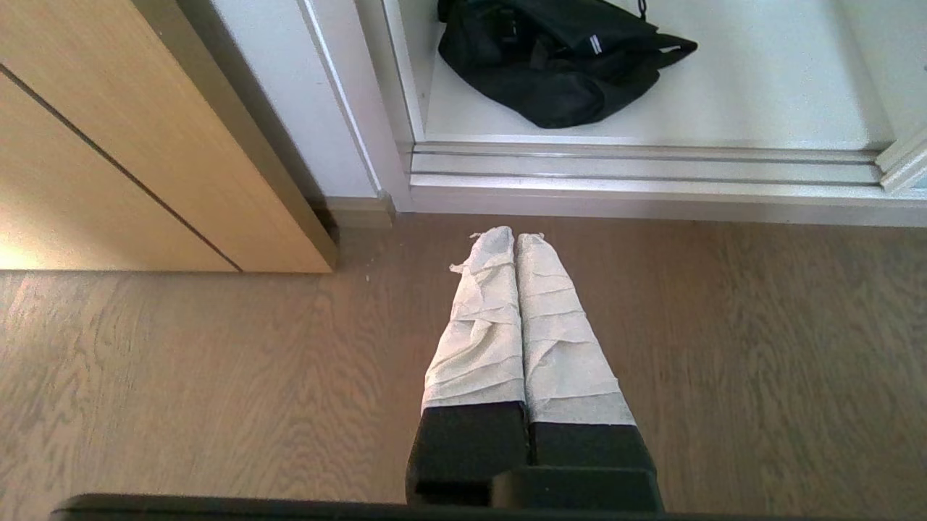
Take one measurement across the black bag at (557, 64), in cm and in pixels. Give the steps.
True size ≈ 39.0 cm
Edges: (448, 64), (671, 64)
Size in the image = 671 - 448 = 223 px
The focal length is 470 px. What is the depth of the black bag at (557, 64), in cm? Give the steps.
Distance from the camera = focal length · true size / size in the image = 470 · 39.0 / 223 = 82.2 cm
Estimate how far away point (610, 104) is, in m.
0.737
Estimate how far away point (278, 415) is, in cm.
71.1
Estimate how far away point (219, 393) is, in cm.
73.0
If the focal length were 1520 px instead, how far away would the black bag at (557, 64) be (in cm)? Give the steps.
Distance from the camera = focal length · true size / size in the image = 1520 · 39.0 / 223 = 265.8 cm
